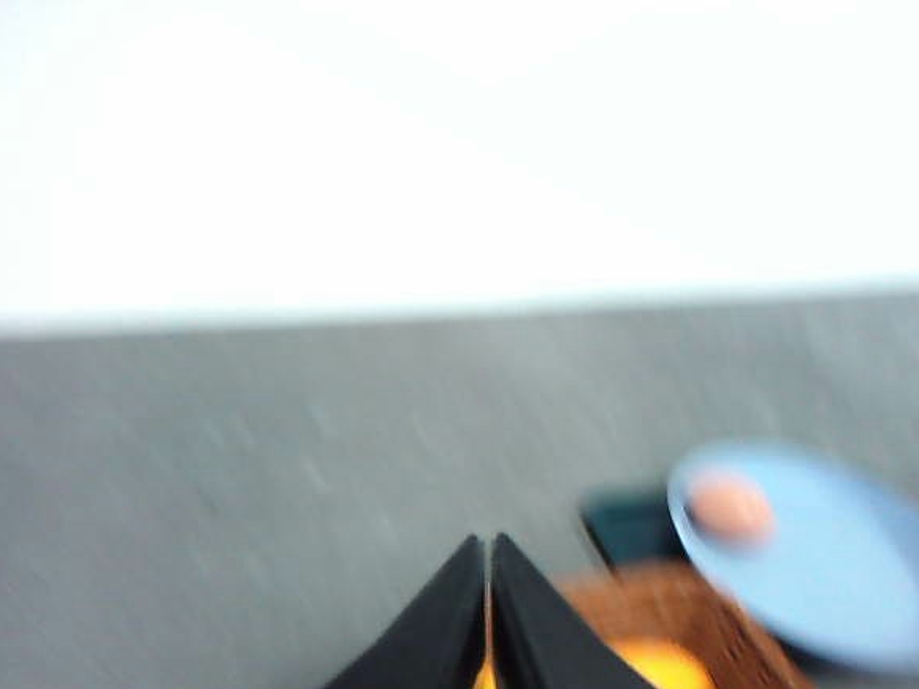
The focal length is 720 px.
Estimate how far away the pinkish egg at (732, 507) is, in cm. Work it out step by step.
True span: about 5.6 cm
Endpoints: (690, 507), (770, 507)
Apparent span = 770 - 690 = 80 px
Depth = focal length * true span / apparent span = 720 * 5.6 / 80 = 50.4 cm
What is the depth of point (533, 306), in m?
0.861
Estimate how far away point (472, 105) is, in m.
0.736
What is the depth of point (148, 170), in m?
0.665
